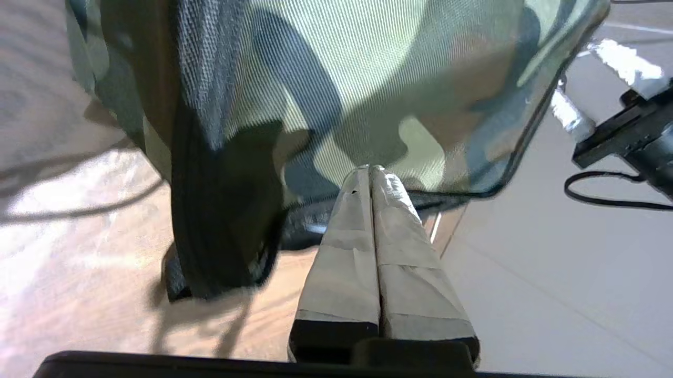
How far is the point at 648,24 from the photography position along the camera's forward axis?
574 millimetres

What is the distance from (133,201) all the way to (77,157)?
0.06 m

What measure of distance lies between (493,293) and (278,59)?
846 mm

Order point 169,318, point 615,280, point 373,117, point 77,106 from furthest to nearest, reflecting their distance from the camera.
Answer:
point 615,280 → point 169,318 → point 77,106 → point 373,117

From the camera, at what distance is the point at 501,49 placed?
0.631 feet

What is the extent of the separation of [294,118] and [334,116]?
0.02 meters

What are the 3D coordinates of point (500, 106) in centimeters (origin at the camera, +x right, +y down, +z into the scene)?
(12.0, -6.5, 24.8)

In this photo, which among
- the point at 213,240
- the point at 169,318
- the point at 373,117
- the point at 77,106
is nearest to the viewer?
the point at 213,240

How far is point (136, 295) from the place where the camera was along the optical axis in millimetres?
337

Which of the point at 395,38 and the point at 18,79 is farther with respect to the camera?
the point at 18,79

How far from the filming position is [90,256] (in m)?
0.29

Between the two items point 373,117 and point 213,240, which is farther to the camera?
point 373,117

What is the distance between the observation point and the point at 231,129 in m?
0.12

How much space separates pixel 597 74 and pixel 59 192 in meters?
0.85

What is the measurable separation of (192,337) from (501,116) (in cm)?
41.5

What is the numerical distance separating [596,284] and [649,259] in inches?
3.84

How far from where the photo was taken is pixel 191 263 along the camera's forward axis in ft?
0.45

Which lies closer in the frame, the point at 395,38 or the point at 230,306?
the point at 395,38

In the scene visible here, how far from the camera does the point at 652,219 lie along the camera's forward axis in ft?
2.02

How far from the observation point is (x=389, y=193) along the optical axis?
0.11 m

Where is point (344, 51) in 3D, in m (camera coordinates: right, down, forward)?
(0.003, -0.058, 0.139)

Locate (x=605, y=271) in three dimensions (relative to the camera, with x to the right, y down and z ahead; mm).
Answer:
(520, 150, 654)

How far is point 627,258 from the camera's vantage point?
0.63 metres
